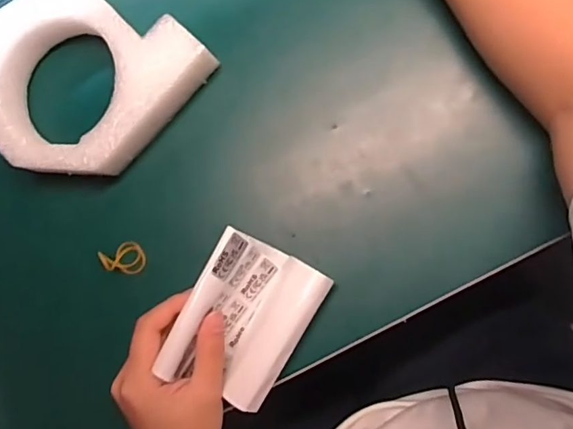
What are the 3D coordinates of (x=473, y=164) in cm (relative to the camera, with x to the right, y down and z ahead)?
(13.6, -3.6, 38.2)

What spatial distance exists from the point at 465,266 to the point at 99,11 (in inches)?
13.42

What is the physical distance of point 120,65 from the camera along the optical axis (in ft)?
1.281

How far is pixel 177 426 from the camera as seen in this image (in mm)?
350

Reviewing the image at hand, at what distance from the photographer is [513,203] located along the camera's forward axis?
0.376m

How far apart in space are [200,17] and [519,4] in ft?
0.766

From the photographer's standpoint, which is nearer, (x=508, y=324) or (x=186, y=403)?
(x=186, y=403)

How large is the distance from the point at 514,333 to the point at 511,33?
274mm

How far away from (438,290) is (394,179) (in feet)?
0.284

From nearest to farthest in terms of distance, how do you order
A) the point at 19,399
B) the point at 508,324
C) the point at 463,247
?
the point at 463,247 < the point at 19,399 < the point at 508,324

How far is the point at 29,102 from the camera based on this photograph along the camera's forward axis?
0.432 m

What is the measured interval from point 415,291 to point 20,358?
32.8 cm

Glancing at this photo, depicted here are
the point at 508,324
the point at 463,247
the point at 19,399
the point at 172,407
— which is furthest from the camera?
the point at 508,324

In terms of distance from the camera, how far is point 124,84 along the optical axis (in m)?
0.388

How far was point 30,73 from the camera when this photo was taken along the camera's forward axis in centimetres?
42.7

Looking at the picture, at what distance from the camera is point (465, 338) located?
0.499 m

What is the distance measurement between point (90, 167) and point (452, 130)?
10.59 inches

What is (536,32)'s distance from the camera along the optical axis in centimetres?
32.2

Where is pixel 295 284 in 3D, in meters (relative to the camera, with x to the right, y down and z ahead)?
(0.007, 0.049, 0.370)

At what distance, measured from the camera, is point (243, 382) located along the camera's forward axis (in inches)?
14.06

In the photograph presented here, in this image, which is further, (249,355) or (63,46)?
(63,46)

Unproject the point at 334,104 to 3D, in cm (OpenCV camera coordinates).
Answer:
(3.7, -8.4, 40.1)
